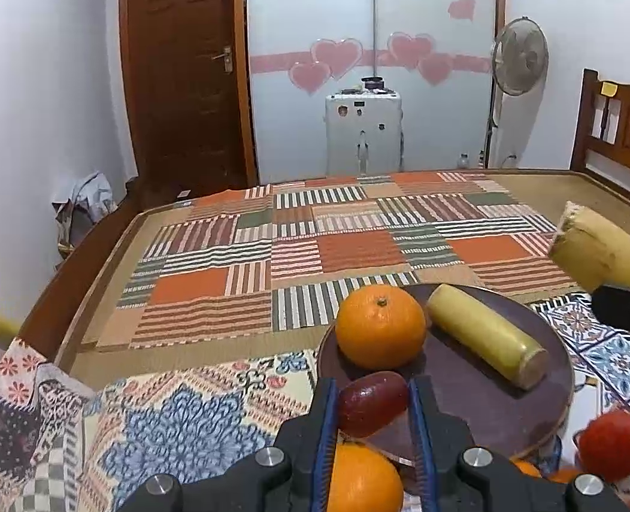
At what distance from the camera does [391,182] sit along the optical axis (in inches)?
48.92

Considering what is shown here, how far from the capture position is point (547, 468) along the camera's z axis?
0.568ft

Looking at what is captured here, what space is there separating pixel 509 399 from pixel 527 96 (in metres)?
2.017

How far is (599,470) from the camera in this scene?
14.4cm

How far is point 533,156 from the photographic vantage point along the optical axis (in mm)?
1764

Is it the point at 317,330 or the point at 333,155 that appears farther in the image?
the point at 333,155

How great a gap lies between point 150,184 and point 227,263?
213.7 cm

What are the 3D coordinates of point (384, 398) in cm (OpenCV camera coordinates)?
(2.1, 4.4, 10.7)

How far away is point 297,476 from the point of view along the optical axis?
0.072 m

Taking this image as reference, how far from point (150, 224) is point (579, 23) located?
2.007 meters

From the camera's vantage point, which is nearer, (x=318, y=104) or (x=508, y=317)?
(x=508, y=317)

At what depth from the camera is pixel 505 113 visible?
1.795 meters

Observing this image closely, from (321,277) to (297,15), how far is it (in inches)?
65.40

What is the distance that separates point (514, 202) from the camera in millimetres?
1047

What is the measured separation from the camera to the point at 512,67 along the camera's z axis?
1.409 metres

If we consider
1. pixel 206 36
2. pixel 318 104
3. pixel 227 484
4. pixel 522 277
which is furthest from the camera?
pixel 206 36

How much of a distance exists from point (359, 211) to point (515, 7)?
5.894 ft

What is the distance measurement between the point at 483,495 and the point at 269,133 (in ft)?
6.893

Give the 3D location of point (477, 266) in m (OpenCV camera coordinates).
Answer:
(0.348, 0.018, 0.738)

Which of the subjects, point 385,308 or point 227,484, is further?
point 385,308

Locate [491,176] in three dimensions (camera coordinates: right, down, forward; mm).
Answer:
(669, -322, 1290)

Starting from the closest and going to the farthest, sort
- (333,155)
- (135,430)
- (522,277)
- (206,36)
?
(135,430), (522,277), (333,155), (206,36)

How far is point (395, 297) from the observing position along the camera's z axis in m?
0.260
